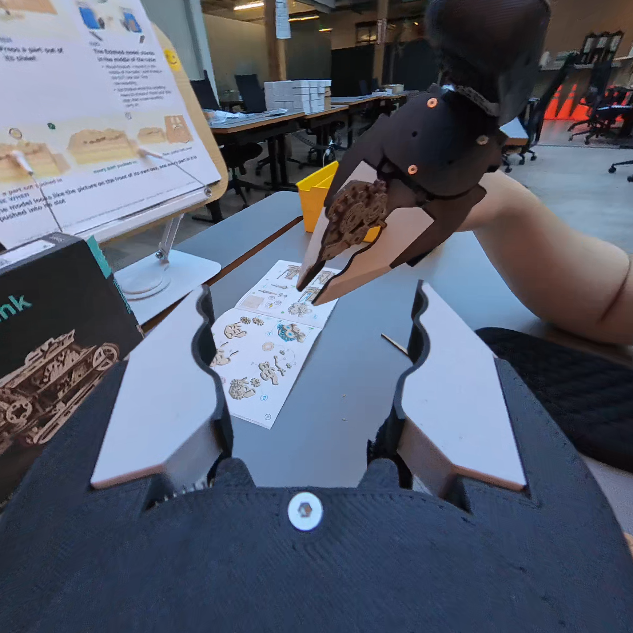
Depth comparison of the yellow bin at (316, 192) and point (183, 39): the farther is point (183, 39).
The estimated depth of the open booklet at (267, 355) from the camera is 35.9 cm.
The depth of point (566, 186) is 311.3 cm.
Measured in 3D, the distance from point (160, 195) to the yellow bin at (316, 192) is 28.4 cm.
